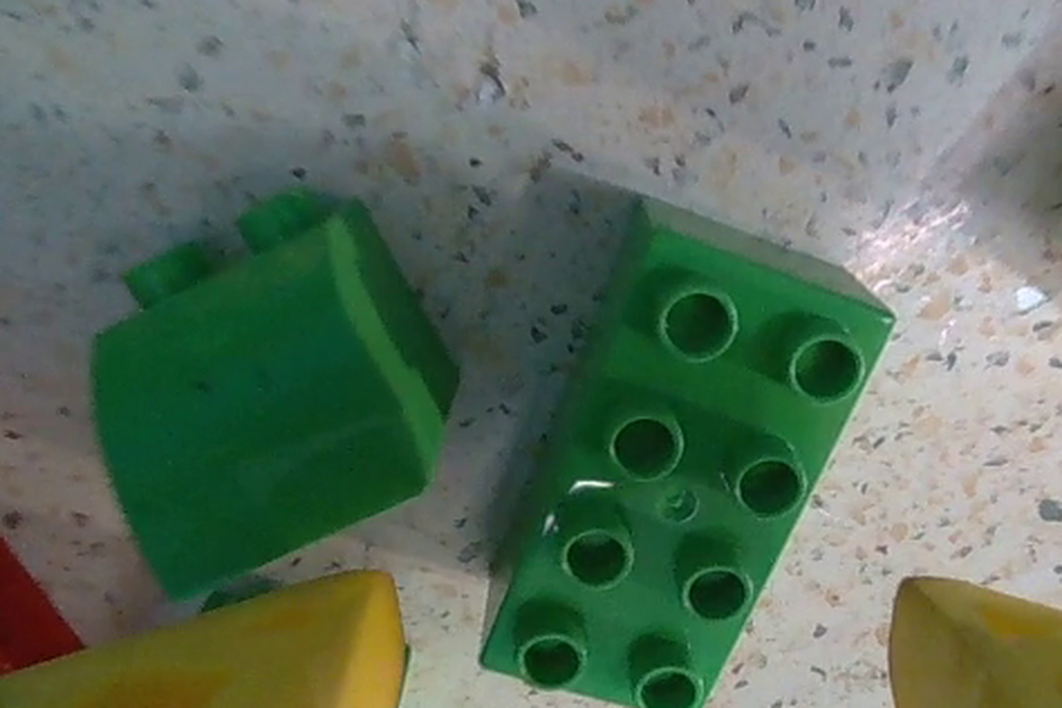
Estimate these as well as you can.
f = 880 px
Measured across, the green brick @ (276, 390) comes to 0.038 m.
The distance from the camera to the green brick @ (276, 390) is 0.093 m.
